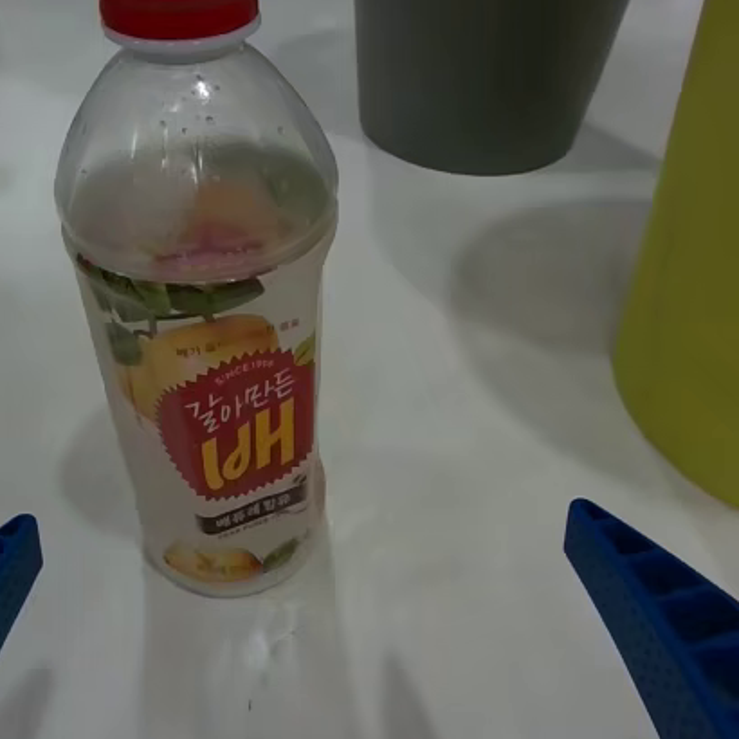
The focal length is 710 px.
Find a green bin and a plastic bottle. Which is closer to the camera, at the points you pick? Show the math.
Green bin: at (696, 325), depth ≈ 25.6 cm
Plastic bottle: at (208, 267), depth ≈ 15.1 cm
Compare the depths: 15.1 < 25.6
Closer: plastic bottle
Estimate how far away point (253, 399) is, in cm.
18.5
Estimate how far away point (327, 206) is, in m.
0.165
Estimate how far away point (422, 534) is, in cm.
26.6
